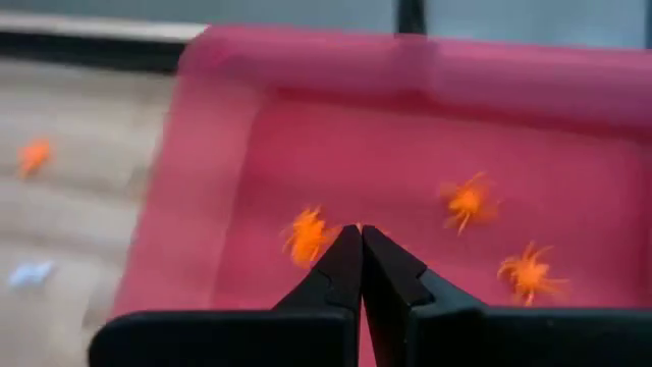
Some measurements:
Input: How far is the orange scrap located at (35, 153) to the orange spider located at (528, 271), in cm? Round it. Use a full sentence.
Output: Taking depth into account, the orange scrap located at (35, 153) and the orange spider located at (528, 271) are 35 cm apart.
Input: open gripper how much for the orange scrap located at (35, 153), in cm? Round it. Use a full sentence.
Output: The estimated width of the orange scrap located at (35, 153) is 3 cm.
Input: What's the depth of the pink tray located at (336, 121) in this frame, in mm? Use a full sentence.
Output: From the viewpoint of this photo, the pink tray located at (336, 121) is 211 mm away.
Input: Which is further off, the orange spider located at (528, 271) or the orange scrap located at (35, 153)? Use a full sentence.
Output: Of the orange spider located at (528, 271) and the orange scrap located at (35, 153), the one sitting further away is the orange scrap.
